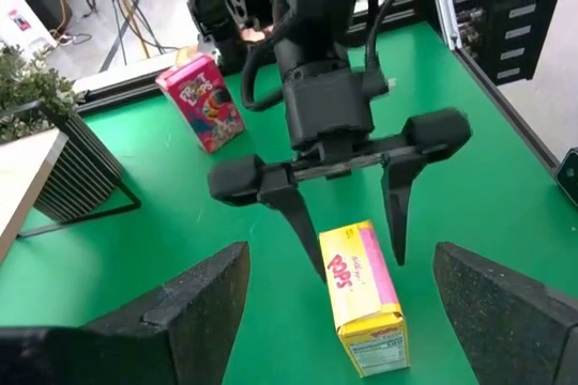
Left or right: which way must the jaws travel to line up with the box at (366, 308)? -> right
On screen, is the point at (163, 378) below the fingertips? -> yes
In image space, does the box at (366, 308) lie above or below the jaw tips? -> below
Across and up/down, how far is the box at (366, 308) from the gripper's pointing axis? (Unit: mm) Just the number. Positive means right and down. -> (22, 74)
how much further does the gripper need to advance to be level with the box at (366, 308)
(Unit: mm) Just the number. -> 70
